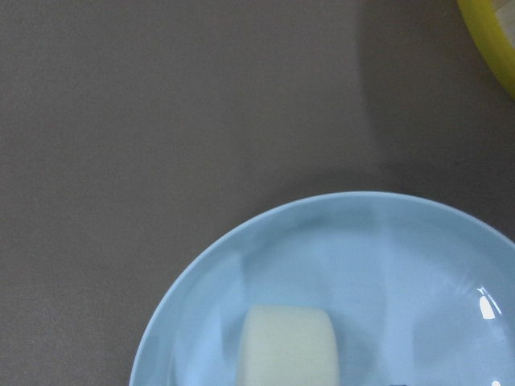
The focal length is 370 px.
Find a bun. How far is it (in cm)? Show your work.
Location: (286, 346)
Endpoints: (241, 345), (335, 345)
Apparent size = 335 − 241 = 94 px
Actual size ≈ 3.5 cm
Distance from the camera = focal length × actual size ÷ apparent size = 370 × 3.5 ÷ 94 = 13.8 cm
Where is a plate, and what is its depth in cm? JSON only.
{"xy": [386, 274], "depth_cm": 16.0}
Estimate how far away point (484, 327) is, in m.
0.16
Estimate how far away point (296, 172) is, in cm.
16.2
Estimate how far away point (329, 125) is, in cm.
16.0
